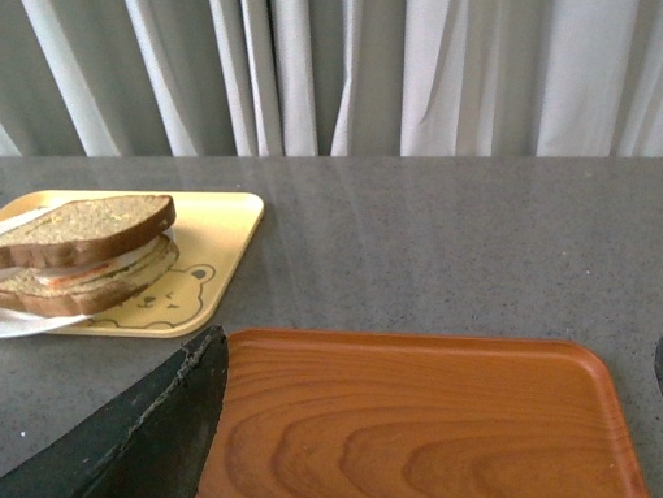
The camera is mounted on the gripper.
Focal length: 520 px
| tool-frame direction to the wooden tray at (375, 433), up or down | down |
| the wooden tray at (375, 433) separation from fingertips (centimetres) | 27.7 |
